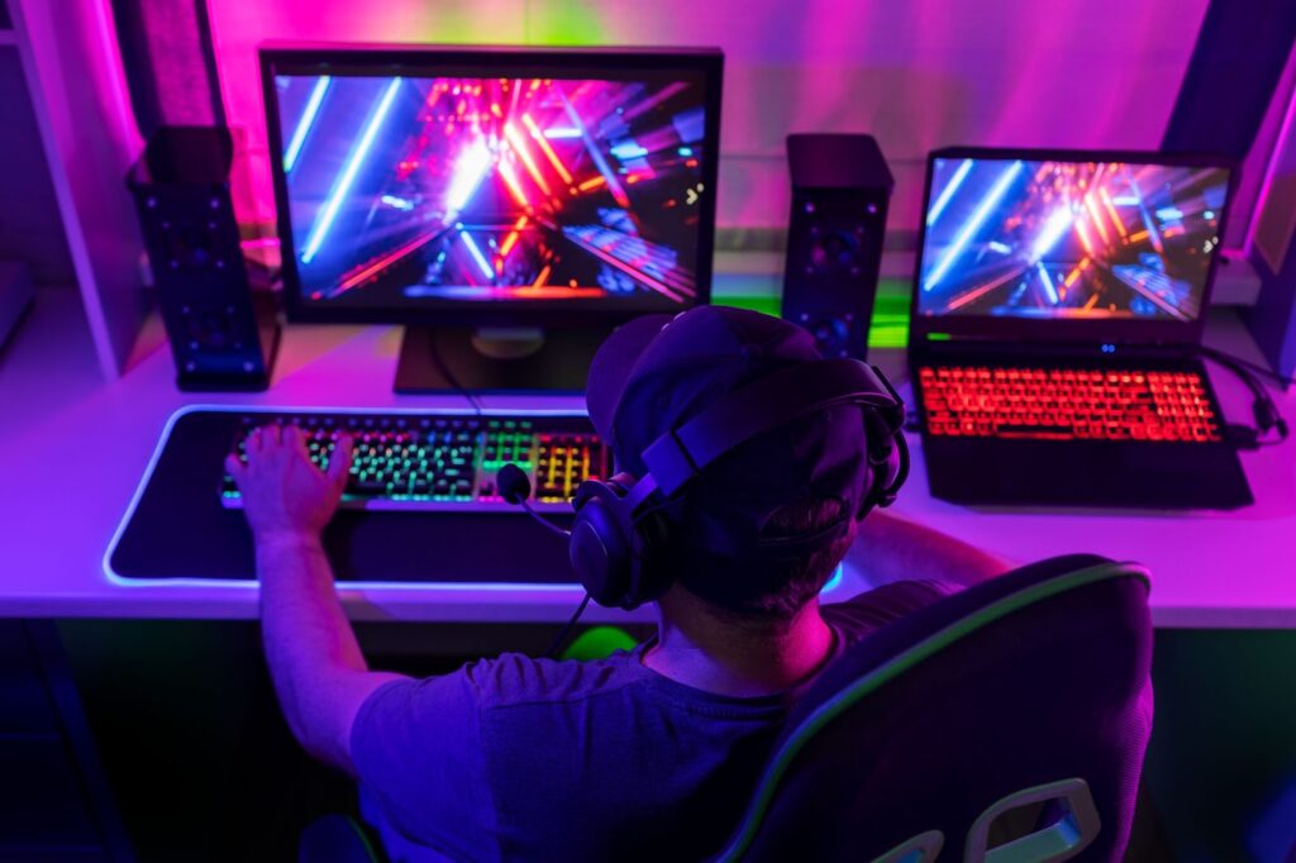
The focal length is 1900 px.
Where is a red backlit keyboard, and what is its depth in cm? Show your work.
Position in the image: (1067, 405)
Endpoints: (924, 399), (1211, 410)
Size in the image = √((1211 − 924)² + (410 − 399)²) = 287 px
Physical size ≈ 30.9 cm
Depth = focal length × physical size / size in the image = 1900 × 30.9 / 287 = 204.6 cm
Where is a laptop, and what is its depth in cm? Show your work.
Position in the image: (1070, 329)
Endpoints: (1046, 151), (1095, 505)
Size in the image = √((1095 − 1046)² + (505 − 151)²) = 357 px
Physical size ≈ 38.7 cm
Depth = focal length × physical size / size in the image = 1900 × 38.7 / 357 = 206.0 cm
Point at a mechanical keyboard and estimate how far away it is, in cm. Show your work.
Position in the image: (442, 457)
Endpoints: (232, 449), (609, 462)
Size in the image = √((609 − 232)² + (462 − 449)²) = 377 px
Physical size ≈ 38.8 cm
Depth = focal length × physical size / size in the image = 1900 × 38.8 / 377 = 195.5 cm
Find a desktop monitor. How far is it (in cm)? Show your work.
Position in the image: (494, 199)
Endpoints: (276, 195), (711, 203)
Size in the image = √((711 − 276)² + (203 − 195)²) = 435 px
Physical size ≈ 45.9 cm
Depth = focal length × physical size / size in the image = 1900 × 45.9 / 435 = 200.5 cm
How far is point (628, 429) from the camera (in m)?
1.452
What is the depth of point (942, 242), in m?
2.063
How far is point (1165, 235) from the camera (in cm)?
206.0
